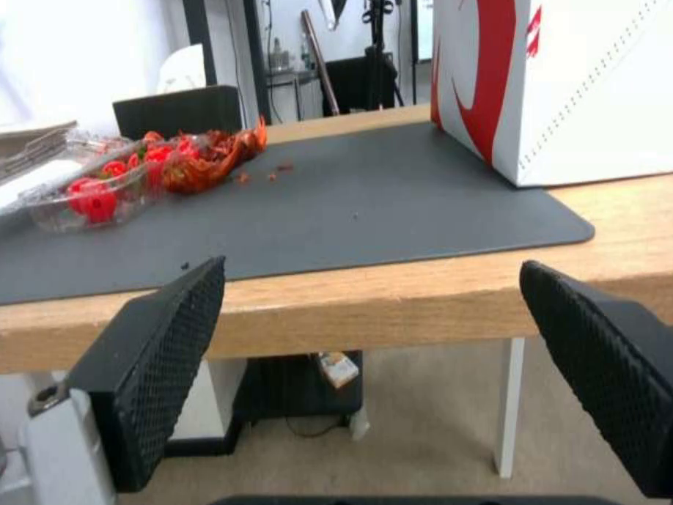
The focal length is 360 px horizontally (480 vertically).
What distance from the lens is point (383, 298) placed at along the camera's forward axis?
0.489 ft

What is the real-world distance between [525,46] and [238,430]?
1.256m

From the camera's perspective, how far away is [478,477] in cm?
99.9

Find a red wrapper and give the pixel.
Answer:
(208, 160)

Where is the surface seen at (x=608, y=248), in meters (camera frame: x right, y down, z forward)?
(0.125, -0.001, 0.158)

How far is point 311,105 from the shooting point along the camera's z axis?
2.300 m

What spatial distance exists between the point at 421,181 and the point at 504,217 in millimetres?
89

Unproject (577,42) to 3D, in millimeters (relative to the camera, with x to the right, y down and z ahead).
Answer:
(150, -98, 214)

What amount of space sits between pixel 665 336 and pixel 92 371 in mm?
124

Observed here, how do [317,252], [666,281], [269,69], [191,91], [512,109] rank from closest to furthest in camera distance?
1. [666,281]
2. [317,252]
3. [512,109]
4. [191,91]
5. [269,69]

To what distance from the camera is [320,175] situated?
1.155 ft

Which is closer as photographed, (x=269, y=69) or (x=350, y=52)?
(x=269, y=69)

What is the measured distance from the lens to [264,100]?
1.410 meters

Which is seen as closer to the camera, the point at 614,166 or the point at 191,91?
the point at 614,166

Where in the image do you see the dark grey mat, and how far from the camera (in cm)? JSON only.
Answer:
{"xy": [370, 200], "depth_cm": 26.2}

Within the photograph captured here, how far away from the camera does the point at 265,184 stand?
1.171ft

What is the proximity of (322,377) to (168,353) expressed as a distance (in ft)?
4.092

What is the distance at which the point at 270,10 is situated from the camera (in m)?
2.550

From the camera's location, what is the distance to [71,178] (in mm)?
357
